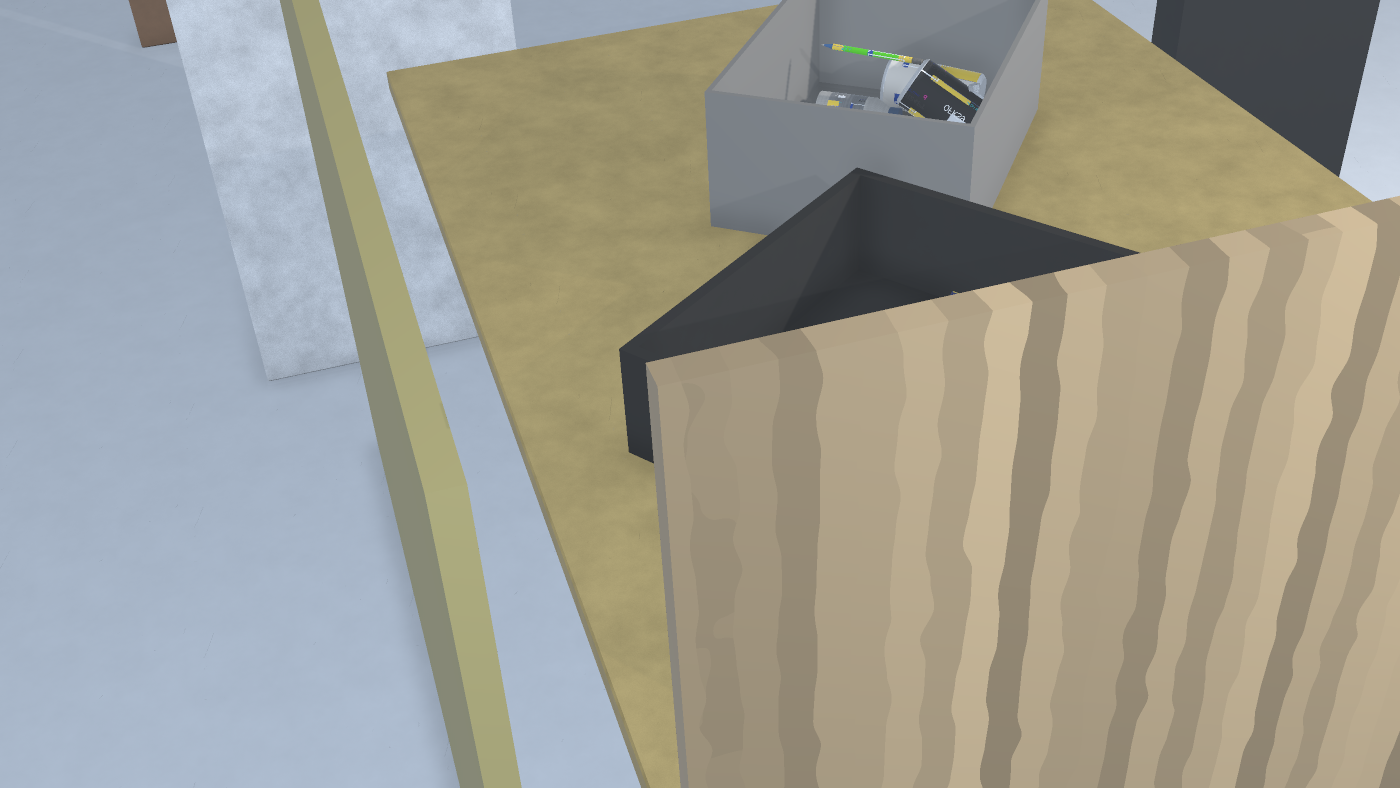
Q1. How far is the pen near (x=874, y=53) from me, looking through this camera? [feet] No need to be exact. Spell it out.
A1. Six feet.

Q2. Along the viewing direction, how far away is the surface at (x=948, y=198)? [feet] No need to be exact. Spell it out.
A2. Five feet.

Q3. Tell me how far into the scene the surface at (x=1022, y=19) sits, measured from the camera. [feet] No need to be exact. Spell it out.
A3. Six feet.

Q4. Along the viewing direction, how far away is the surface at (x=594, y=740)? [feet] No need to be exact. Spell it out.
A4. Seven feet.

Q5. Is the surface at (x=1107, y=255) farther from the camera than the surface at (x=123, y=107), or is it the other way around?
A5. The surface at (x=123, y=107).

Q6. Please tell me the depth of the surface at (x=827, y=175) as seen from the camera. [feet] No need to be exact. Spell it out.
A6. Five feet.

Q7. Estimate the camera's range to the surface at (x=926, y=157). [feet] No need to be exact. Spell it out.
A7. Five feet.

